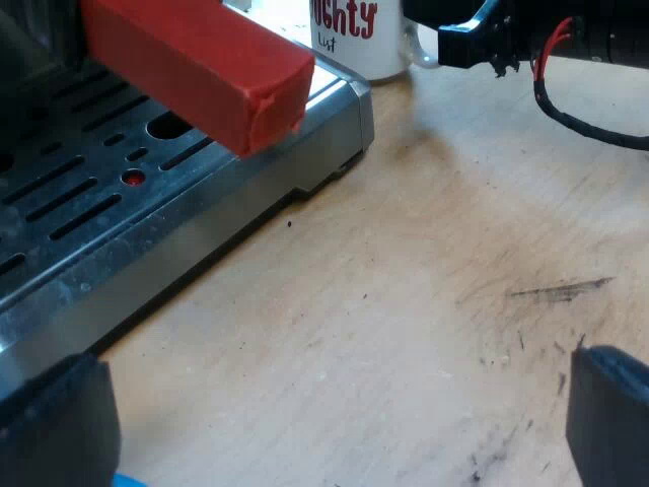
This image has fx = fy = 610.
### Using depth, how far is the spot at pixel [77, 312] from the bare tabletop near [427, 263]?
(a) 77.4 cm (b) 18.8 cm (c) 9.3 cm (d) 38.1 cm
(b)

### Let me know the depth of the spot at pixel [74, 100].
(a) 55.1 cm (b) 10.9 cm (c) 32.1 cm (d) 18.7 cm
(c)

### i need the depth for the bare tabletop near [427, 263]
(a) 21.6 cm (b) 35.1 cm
(b)

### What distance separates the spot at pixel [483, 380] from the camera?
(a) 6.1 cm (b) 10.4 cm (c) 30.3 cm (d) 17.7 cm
(c)

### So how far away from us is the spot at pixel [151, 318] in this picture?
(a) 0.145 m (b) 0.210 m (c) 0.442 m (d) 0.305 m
(d)

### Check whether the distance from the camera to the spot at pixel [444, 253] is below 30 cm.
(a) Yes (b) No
(b)

